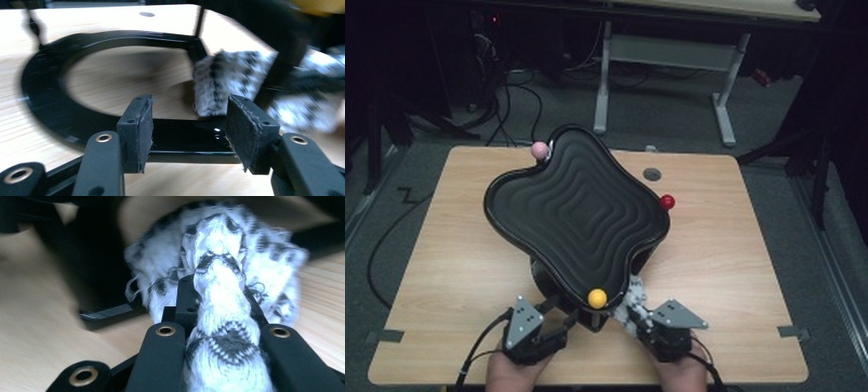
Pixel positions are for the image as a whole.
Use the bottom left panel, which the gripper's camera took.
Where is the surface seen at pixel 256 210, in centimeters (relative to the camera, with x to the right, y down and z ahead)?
(8.3, -8.2, 22.3)

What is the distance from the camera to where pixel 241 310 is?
0.248ft

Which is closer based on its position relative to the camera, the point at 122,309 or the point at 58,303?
the point at 122,309

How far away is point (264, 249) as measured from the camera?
4.61 inches

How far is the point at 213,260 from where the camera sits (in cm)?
9.0

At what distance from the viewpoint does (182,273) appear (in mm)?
108

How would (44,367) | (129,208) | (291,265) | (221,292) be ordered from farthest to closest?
(129,208) → (44,367) → (291,265) → (221,292)

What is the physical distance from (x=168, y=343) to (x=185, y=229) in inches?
2.45

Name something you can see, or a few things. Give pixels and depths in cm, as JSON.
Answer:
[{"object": "black-and-white patterned cloth", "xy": [221, 265], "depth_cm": 8.8}]

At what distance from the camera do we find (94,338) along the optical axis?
147 mm

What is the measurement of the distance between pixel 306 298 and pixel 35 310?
18.3cm

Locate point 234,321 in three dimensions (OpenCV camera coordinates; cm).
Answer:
(1.9, 0.8, 7.1)

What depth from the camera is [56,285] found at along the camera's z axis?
0.586 feet

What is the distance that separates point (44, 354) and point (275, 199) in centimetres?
24.3

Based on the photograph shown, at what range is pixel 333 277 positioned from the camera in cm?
16.1

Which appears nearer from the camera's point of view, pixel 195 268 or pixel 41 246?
pixel 195 268

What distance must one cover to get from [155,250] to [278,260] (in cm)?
6.4

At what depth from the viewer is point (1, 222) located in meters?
0.12
